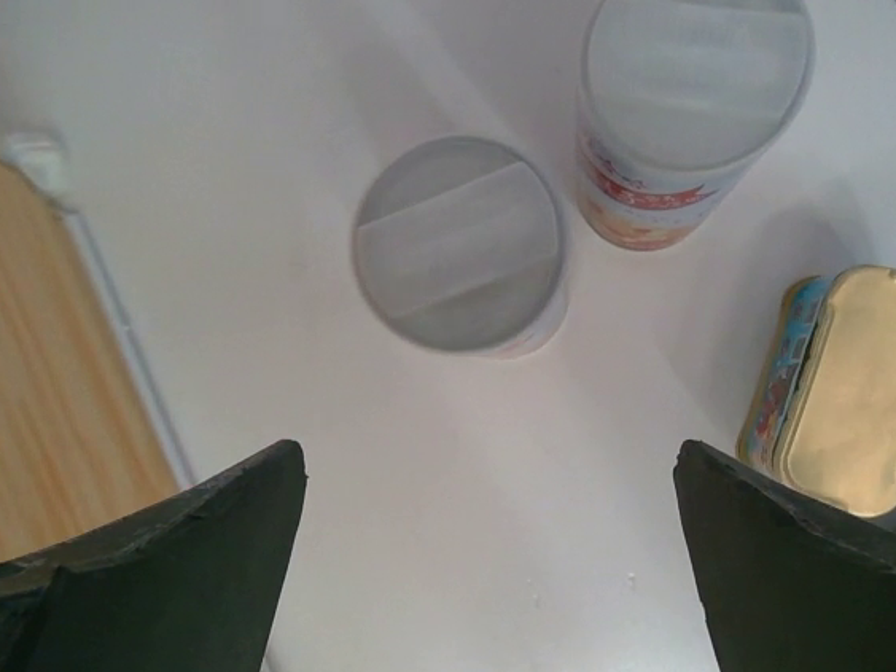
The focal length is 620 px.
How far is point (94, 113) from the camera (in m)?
0.328
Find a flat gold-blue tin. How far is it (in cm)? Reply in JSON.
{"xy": [866, 390], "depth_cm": 23.6}
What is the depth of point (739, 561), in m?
0.112
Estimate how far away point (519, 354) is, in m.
0.299
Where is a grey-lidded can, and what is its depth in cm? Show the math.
Position in the image: (455, 241)
Opposite edges: (459, 137), (459, 352)
Size in the image = 352 - 137 = 215 px
Physical size ≈ 6.4 cm
Depth = focal length × physical size / size in the image = 620 × 6.4 / 215 = 18.5 cm
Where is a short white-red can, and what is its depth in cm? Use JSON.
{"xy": [694, 112], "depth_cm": 17.5}
